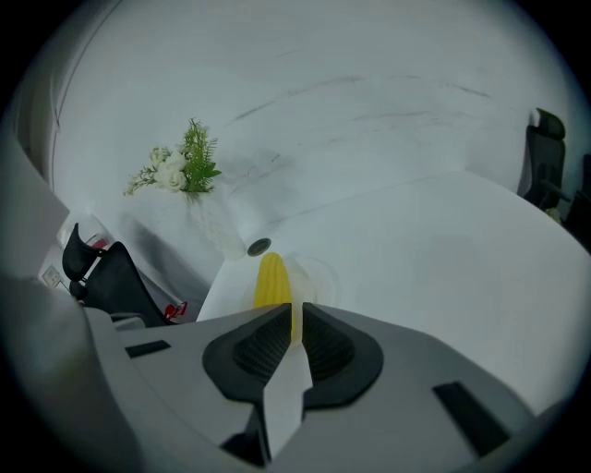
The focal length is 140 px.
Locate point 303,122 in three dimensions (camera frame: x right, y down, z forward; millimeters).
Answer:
(17, -275, 286)

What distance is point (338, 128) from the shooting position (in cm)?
29.0

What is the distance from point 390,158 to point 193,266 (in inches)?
34.99

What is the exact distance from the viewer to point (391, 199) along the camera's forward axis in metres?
0.313

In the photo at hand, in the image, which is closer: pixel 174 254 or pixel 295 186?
pixel 295 186

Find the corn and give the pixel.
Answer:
(272,282)

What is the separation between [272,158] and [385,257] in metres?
0.342

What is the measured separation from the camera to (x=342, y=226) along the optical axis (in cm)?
30.1

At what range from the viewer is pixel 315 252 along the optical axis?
0.882 ft

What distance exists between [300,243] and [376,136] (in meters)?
0.341

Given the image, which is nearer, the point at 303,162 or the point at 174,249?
the point at 303,162

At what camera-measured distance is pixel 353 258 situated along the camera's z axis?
0.224m

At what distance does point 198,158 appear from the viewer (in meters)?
0.213

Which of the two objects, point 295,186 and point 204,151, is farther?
point 295,186

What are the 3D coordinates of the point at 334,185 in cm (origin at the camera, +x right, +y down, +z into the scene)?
(10.7, -14.0, 37.1)

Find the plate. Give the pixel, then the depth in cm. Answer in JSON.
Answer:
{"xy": [319, 276], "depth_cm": 22.1}

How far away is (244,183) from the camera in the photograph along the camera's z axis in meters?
0.376

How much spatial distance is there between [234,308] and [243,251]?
15.7 cm

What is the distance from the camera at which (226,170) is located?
13.99 inches
